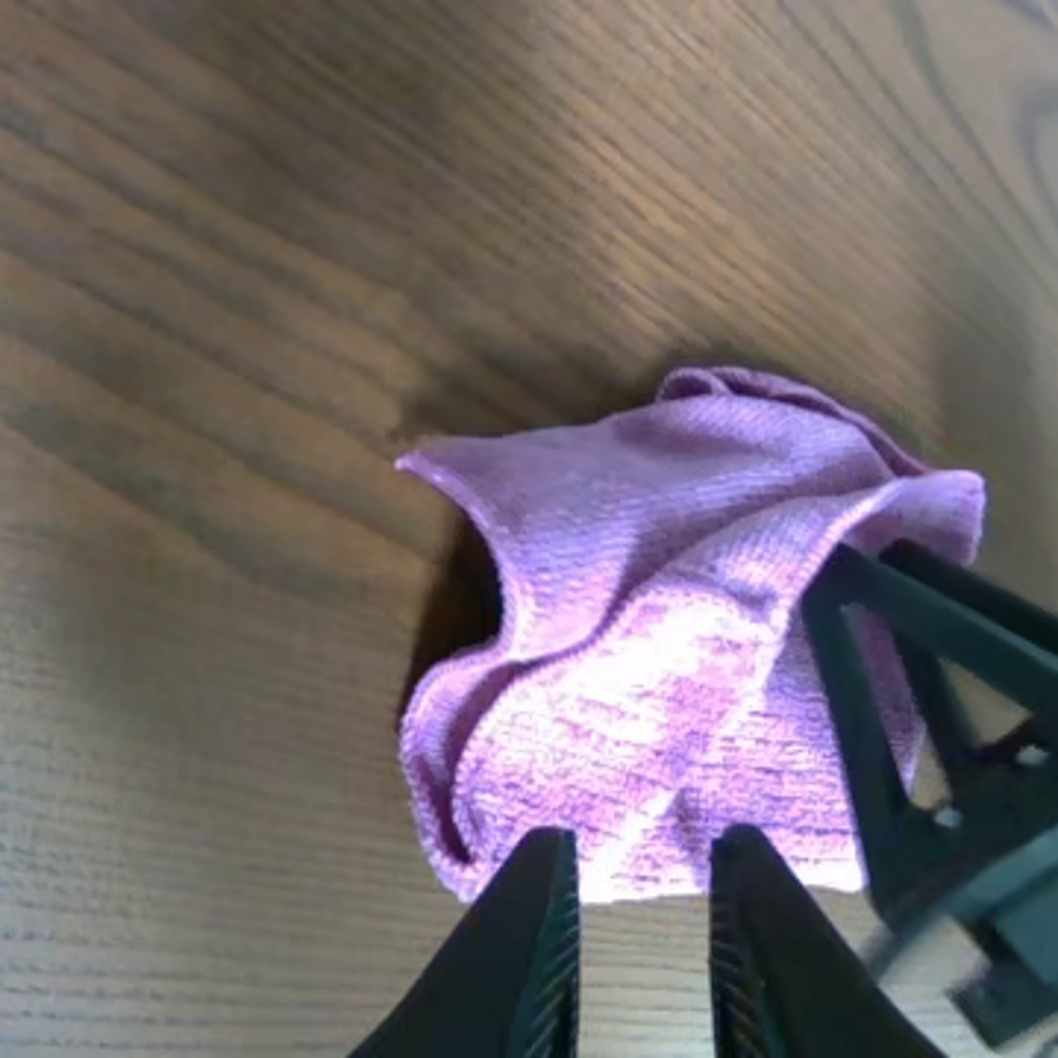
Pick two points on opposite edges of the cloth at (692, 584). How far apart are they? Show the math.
True size: about 14.0 cm
Edges: (692, 371), (692, 891)
Apparent size = 891 - 371 = 520 px
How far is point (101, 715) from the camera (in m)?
0.183
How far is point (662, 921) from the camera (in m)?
0.279
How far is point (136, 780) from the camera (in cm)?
18.8
